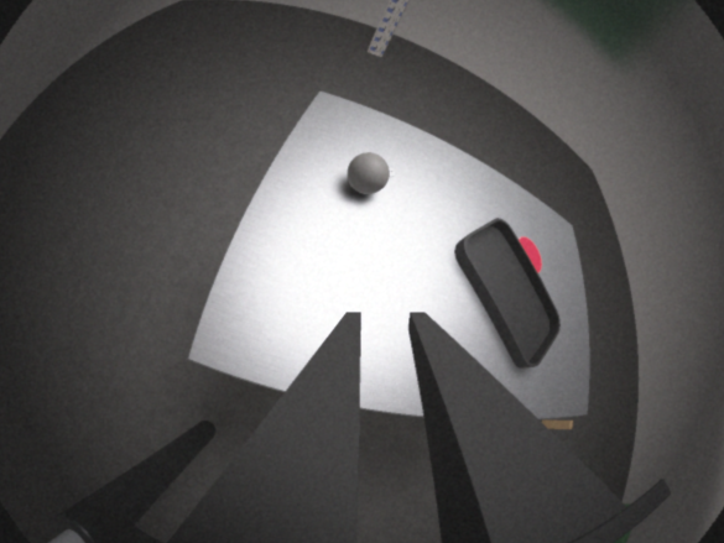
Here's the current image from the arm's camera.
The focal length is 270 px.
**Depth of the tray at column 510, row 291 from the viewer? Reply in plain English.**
From the lens, the tray at column 510, row 291 is about 43.4 cm away.

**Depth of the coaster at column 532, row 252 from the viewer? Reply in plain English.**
From the lens, the coaster at column 532, row 252 is about 49.7 cm away.

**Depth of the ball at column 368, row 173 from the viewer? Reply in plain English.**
From the lens, the ball at column 368, row 173 is about 35.2 cm away.

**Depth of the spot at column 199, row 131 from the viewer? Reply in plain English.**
From the lens, the spot at column 199, row 131 is about 138.9 cm away.

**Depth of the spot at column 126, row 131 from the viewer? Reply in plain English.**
From the lens, the spot at column 126, row 131 is about 120.6 cm away.

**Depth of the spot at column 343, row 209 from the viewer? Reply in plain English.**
From the lens, the spot at column 343, row 209 is about 38.4 cm away.

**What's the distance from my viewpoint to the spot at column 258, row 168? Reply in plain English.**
From the lens, the spot at column 258, row 168 is about 142.4 cm away.

